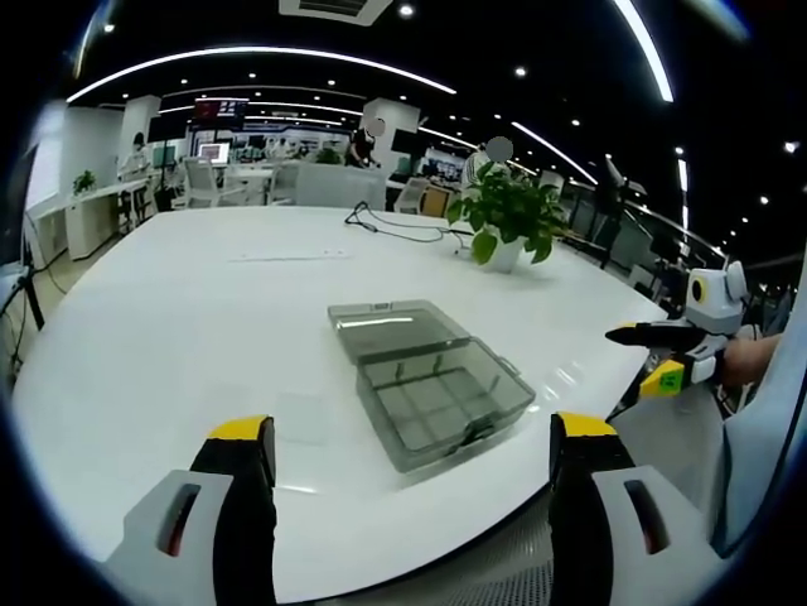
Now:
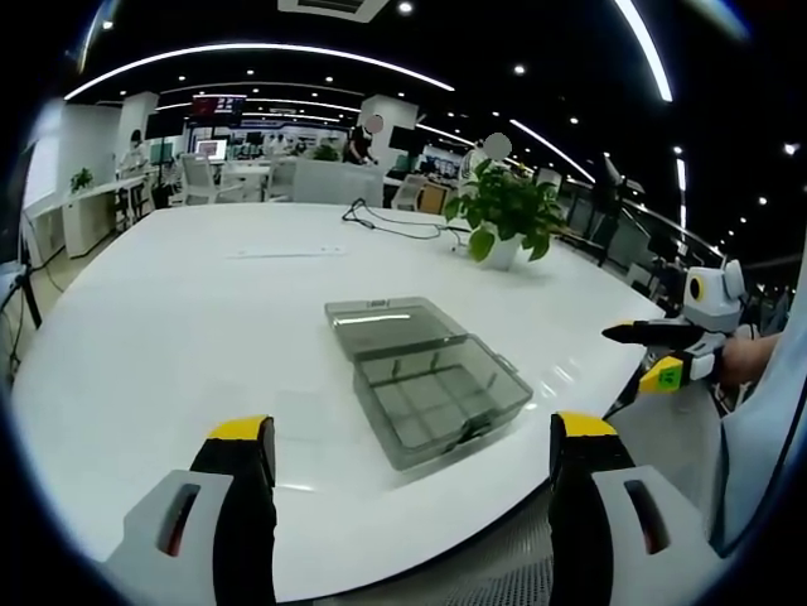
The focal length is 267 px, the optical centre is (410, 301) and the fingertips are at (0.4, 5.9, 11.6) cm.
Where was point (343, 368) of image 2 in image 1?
[346, 370]
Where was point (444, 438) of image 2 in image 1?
[447, 441]
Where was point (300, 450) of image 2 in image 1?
[301, 451]
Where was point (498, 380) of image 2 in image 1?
[501, 383]
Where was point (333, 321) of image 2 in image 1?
[336, 324]
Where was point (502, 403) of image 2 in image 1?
[505, 405]
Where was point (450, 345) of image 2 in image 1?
[453, 348]
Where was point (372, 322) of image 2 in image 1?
[376, 325]
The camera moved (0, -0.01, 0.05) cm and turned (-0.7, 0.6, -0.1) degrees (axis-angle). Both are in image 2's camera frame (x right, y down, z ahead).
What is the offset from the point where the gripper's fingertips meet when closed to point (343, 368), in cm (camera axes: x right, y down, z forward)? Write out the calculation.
Same point in image 1: (346, 370)
Lens distortion: small
Without the rotation = (346, 370) rotated by (0.7, -0.6, 0.1) degrees = (343, 367)
Disparity in y = 367 - 368 = -1 px, too small to triangulate
Depth ≈ 29.8 cm
Right of the camera ≈ -7.8 cm
Down from the camera ≈ 7.8 cm
Offset = (right, down, depth) - fingertips = (-7.8, 7.8, 29.8) - (0.4, 5.9, 11.6) = (-8.2, 1.9, 18.2) cm
Would closing now pinch that exact spot? no
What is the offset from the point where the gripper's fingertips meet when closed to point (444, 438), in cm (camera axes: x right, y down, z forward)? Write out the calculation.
Same point in image 1: (447, 441)
Lens distortion: small
Without the rotation = (447, 441) rotated by (0.7, -0.6, 0.1) degrees = (444, 437)
Disparity in y = 437 - 438 = -1 px, too small to triangulate
Depth ≈ 19.4 cm
Right of the camera ≈ 2.8 cm
Down from the camera ≈ 11.1 cm
Offset = (right, down, depth) - fingertips = (2.8, 11.1, 19.4) - (0.4, 5.9, 11.6) = (2.4, 5.2, 7.8) cm
Would closing now pinch that exact spot? no
